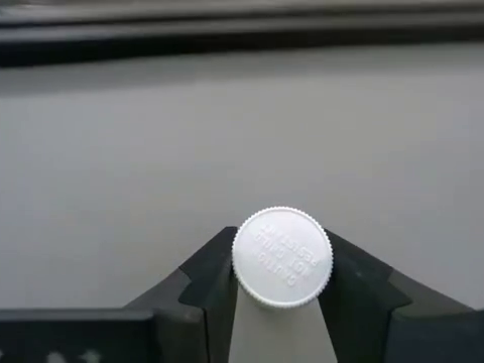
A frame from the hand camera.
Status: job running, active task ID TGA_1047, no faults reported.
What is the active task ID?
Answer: TGA_1047
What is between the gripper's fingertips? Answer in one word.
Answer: Cap
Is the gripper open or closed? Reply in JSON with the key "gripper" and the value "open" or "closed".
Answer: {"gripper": "closed"}
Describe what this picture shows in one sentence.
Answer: Black gripper fingers meet at a round white object with a ridged edge and raised lettering, in front of a plain grey surface.
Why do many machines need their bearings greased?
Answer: Grease reduces friction and wear between the moving parts.
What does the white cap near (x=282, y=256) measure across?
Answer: Probably around 2.6cm.
